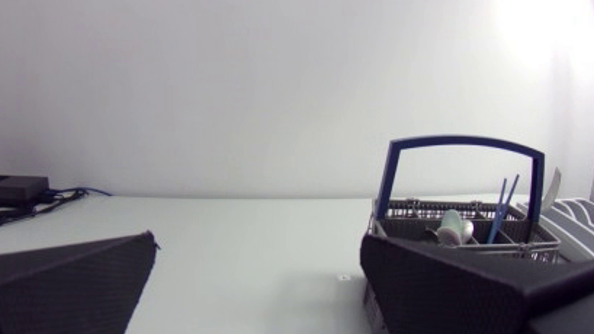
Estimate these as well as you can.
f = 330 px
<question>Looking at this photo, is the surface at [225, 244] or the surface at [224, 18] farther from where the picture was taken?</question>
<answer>the surface at [224, 18]</answer>
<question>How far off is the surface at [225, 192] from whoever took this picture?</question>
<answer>79.9 centimeters</answer>
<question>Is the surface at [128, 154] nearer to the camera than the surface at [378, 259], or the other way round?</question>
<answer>the surface at [378, 259]</answer>
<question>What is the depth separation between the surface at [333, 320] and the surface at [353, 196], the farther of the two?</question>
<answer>49.4 centimeters</answer>
